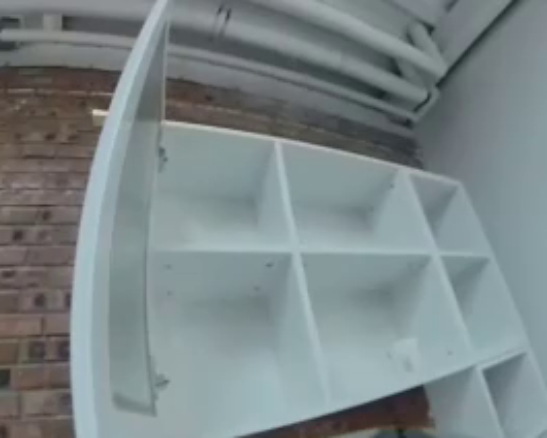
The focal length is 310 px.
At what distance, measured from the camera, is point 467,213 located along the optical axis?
0.964 meters

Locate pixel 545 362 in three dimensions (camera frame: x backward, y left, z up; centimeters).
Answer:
(-78.2, -99.9, -52.7)

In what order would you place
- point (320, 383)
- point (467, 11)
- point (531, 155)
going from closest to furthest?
point (320, 383) < point (531, 155) < point (467, 11)

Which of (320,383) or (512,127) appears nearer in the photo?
(320,383)

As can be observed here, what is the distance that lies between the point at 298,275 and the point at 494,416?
1.930 feet

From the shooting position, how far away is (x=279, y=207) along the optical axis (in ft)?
2.444

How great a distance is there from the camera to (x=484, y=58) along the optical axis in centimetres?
126.2

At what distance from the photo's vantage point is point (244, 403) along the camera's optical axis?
2.172ft

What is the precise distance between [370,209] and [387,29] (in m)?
1.123

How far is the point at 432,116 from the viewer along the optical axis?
1.567 metres

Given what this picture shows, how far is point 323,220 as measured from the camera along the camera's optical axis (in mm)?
1044

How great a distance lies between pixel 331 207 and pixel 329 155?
24.6 centimetres

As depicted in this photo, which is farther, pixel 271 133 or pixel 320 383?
pixel 271 133

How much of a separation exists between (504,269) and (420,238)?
1.921 feet

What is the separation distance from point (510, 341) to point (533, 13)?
1.471m

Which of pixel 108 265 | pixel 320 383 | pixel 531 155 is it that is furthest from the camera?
pixel 531 155

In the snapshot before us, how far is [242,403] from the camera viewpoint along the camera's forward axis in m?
0.660

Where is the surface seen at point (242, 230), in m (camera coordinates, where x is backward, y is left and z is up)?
(-0.930, 0.089, -0.032)

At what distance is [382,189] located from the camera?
39.91 inches

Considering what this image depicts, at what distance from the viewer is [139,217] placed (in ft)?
1.493

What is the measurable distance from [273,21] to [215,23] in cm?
29.4

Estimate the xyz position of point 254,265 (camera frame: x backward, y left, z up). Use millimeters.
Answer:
(-672, 41, -96)
